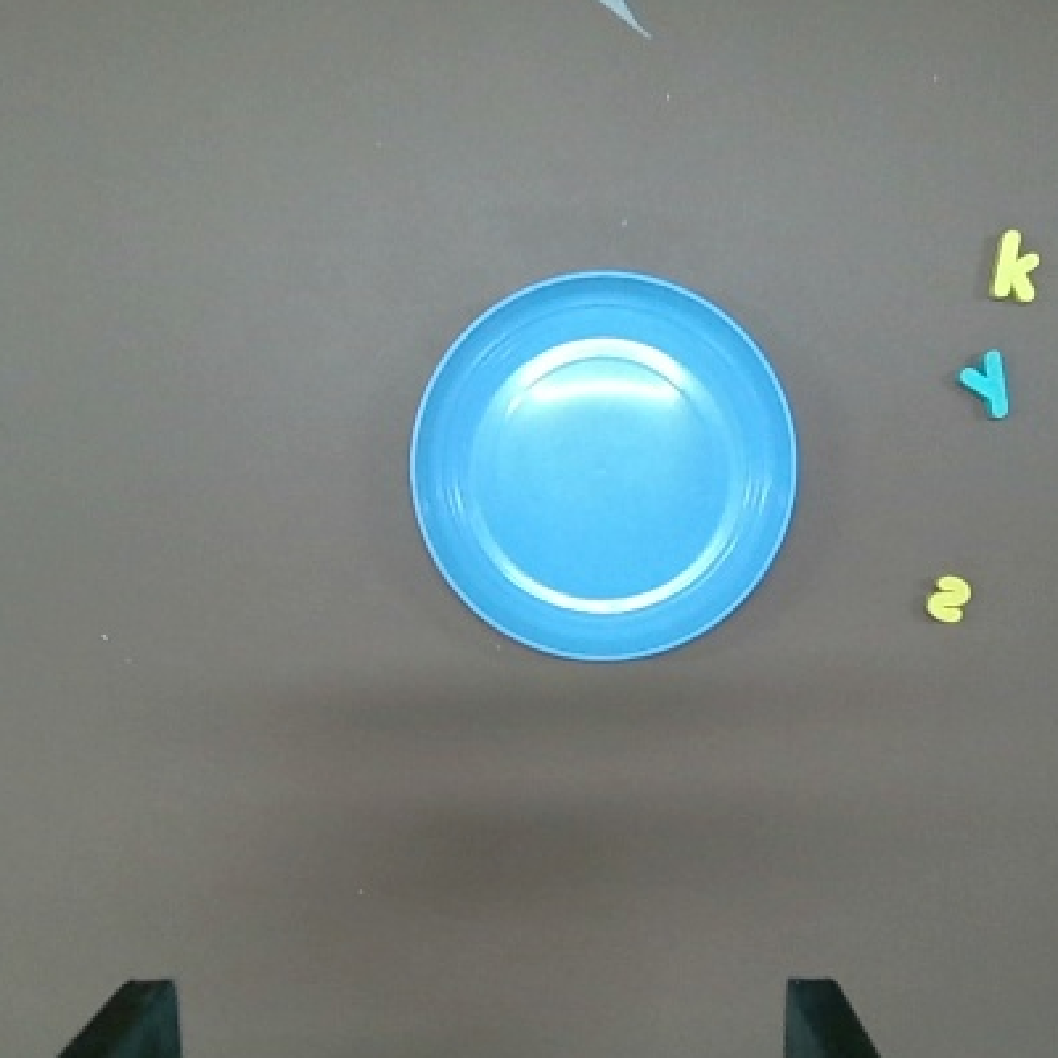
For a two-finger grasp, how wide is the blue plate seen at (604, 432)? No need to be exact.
20cm
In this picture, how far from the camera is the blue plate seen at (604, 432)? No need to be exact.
54cm
